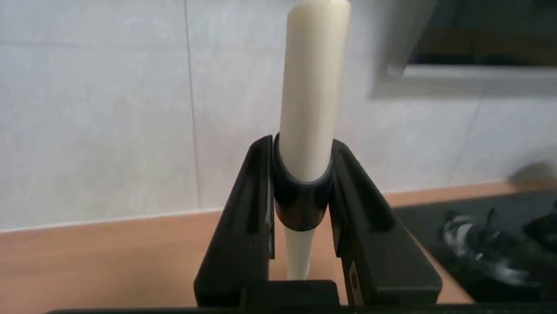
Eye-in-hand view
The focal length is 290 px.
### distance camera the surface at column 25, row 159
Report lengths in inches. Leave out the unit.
24.2

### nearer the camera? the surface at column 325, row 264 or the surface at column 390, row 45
surface at column 325, row 264

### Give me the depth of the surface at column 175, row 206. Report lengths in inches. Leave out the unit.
30.4

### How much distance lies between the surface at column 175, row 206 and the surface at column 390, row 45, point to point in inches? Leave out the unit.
27.5

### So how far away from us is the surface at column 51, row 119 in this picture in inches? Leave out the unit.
23.2

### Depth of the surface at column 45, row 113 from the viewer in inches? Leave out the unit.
22.9

